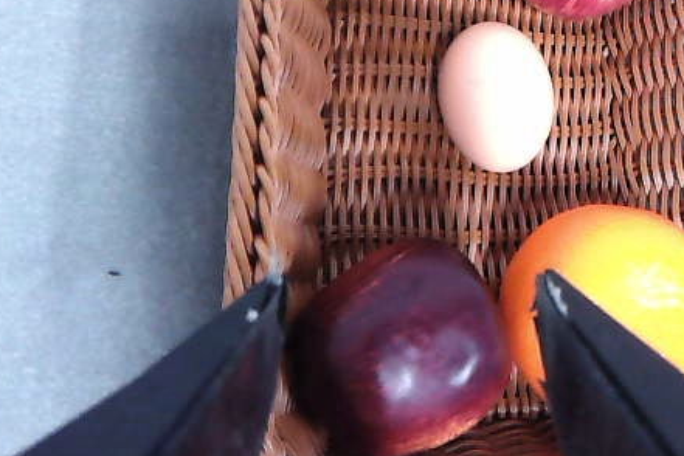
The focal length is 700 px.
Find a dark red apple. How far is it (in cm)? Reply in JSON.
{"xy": [396, 349], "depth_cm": 20.1}
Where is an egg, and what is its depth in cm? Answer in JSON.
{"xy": [494, 87], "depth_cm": 25.9}
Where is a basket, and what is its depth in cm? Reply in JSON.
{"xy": [348, 165], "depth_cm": 27.5}
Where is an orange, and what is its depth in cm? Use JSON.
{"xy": [632, 261], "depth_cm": 23.1}
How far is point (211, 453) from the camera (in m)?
0.089
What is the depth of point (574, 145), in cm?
30.5
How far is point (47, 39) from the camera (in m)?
0.268
